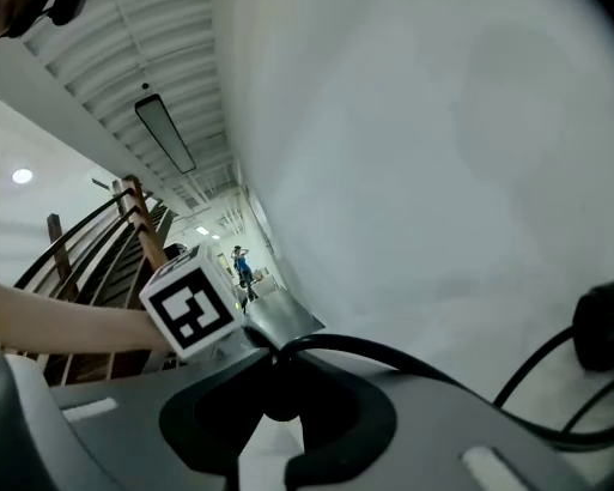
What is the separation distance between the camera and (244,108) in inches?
39.65

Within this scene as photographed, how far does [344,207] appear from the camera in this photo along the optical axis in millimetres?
623

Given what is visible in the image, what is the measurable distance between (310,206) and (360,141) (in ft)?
1.55

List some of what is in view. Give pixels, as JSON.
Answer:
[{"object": "stair railing", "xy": [98, 258]}, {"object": "black cable", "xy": [436, 375]}]

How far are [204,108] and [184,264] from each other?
2262 mm

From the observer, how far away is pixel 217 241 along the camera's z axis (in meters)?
5.83

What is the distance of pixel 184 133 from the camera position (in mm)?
1677

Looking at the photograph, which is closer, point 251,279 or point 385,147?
point 385,147

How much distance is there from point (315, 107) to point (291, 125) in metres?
0.20

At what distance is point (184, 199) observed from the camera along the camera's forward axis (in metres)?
3.27

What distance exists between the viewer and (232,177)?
341.6 cm

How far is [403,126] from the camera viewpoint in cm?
30.2

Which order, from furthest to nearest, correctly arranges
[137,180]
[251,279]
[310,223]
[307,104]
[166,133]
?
[251,279], [137,180], [166,133], [310,223], [307,104]

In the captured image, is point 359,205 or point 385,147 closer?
point 385,147

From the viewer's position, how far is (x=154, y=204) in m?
2.21

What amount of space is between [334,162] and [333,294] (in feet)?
2.67

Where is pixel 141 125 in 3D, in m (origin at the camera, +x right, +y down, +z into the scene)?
(-1.566, -1.256, 1.160)

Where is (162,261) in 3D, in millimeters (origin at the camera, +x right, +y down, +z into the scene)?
(-1476, 145, 1481)
